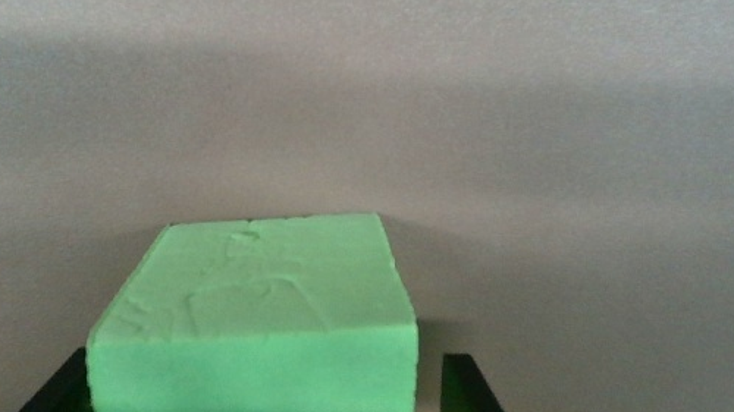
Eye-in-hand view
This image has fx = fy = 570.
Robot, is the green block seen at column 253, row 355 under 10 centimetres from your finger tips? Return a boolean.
True

